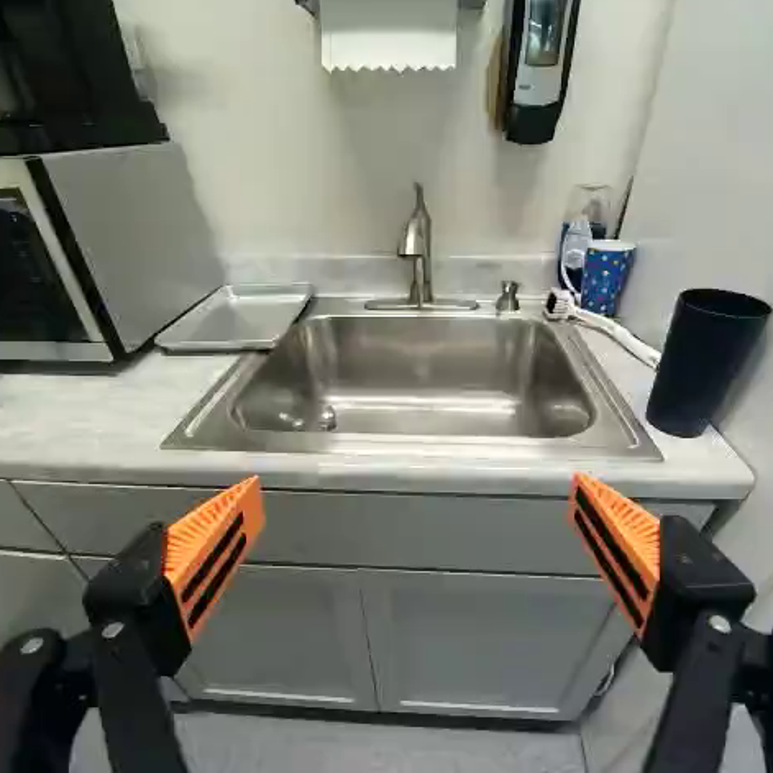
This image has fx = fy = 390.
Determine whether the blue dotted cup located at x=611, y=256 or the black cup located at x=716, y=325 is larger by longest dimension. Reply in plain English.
In real life, the black cup.

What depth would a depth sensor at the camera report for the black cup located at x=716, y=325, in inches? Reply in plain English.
I'd estimate 16.4 in.

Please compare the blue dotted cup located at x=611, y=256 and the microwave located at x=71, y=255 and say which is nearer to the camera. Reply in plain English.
That would be the microwave.

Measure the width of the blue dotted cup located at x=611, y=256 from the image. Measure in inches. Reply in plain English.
I'd say 3.2 in.

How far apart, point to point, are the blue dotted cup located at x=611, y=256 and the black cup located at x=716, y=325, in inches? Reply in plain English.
About 14.9 in apart.

